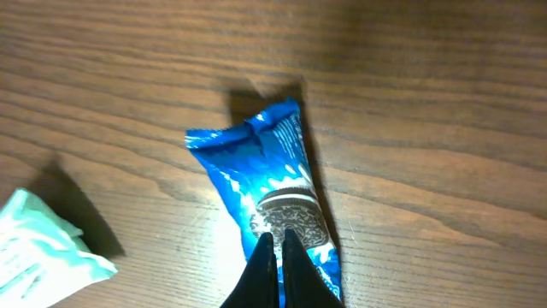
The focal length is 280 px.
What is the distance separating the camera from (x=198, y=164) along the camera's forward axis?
177 mm

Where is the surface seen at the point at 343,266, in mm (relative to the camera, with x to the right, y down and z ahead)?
(46, 72, 175)

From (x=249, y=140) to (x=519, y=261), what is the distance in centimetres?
16.8

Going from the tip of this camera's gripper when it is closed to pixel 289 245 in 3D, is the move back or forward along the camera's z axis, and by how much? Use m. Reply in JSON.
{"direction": "back", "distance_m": 0.017}

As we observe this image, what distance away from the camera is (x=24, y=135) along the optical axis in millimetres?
195

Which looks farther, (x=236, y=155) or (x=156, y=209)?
(x=156, y=209)

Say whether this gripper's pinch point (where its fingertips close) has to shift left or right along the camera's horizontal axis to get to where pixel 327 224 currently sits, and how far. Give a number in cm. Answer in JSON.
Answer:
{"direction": "right", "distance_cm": 3.5}

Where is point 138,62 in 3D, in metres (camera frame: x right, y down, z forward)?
(-0.081, -0.056, 0.170)

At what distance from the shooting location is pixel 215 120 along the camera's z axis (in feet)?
0.556

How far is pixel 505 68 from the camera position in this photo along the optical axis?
139 mm

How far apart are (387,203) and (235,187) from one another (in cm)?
9.1

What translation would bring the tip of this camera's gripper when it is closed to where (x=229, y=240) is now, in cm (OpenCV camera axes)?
(-2.8, 2.4, 9.0)

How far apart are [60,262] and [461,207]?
0.811 feet

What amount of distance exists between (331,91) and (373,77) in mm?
23

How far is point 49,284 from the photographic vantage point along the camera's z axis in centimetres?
17.7

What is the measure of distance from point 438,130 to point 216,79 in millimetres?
128

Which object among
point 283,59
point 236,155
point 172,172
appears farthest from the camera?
point 172,172

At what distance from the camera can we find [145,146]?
0.593ft

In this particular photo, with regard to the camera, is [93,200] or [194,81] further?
[93,200]

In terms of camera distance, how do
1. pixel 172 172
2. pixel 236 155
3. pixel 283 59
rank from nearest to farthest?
pixel 236 155
pixel 283 59
pixel 172 172

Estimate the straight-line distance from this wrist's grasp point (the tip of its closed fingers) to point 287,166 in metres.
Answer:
0.051

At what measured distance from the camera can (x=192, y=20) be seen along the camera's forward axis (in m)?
0.160

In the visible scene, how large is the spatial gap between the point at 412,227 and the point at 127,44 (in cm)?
20.4

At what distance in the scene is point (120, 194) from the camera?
0.192m

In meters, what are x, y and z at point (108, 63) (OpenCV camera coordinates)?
(-0.103, -0.056, 0.174)

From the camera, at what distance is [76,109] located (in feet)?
0.603

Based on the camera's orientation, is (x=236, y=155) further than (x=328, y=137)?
No
